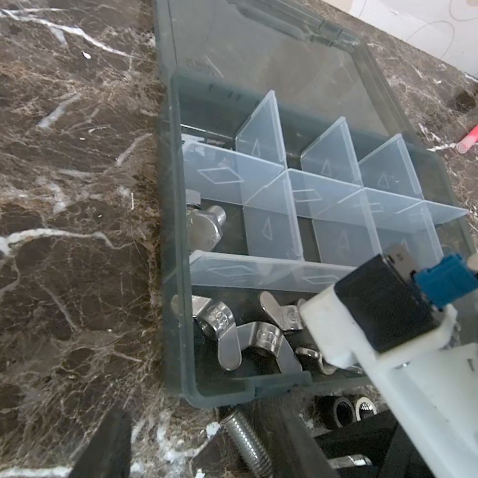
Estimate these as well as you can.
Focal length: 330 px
Moving straight along its axis, the tool tip reaches the level of the silver screw at (242, 432) after 2.7 in.
Moving straight along its axis, the tool tip reaches the level of the grey partitioned plastic organizer box at (324, 205) after 7.6 in.
To line up on the silver screw at (242, 432), the camera view shows the gripper should go down.
The arm's lateral step to align the jaws with the grey partitioned plastic organizer box at (324, 205) is 4.1 in to the right.
